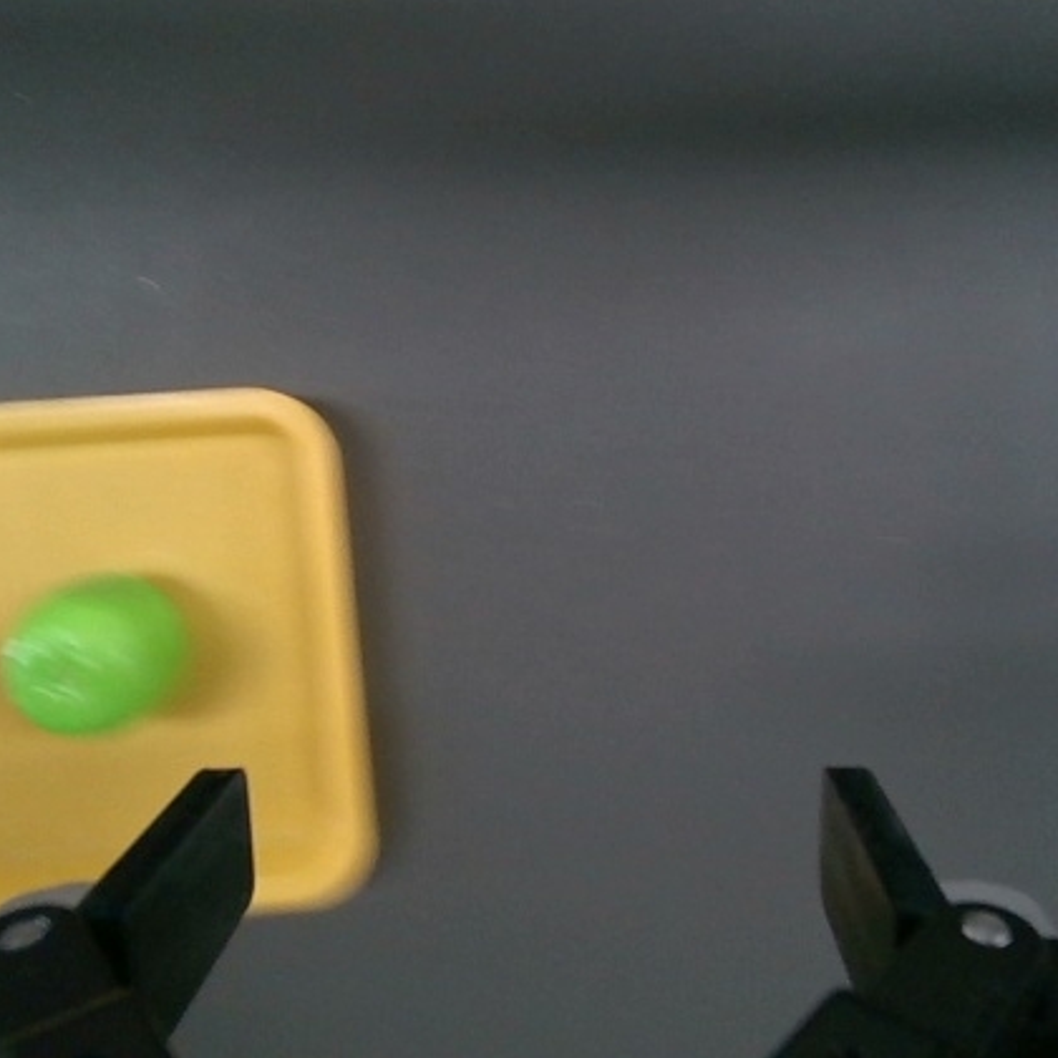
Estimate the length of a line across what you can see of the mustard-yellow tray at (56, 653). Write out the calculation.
Real size: about 25.3 cm
Endpoints: (41, 404), (71, 879)
Apparent size = sqrt((71 - 41)^2 + (879 - 404)^2) = 476 px
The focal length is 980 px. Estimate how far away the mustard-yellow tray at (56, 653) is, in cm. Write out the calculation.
Distance from the camera = focal length * real size / apparent size = 980 * 25.3 / 476 = 52.1 cm
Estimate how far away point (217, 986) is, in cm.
52.4
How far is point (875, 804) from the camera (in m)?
0.134
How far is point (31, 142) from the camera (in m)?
0.486
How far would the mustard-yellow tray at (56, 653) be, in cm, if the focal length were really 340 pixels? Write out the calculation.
Distance from the camera = focal length * real size / apparent size = 340 * 25.3 / 476 = 18.1 cm
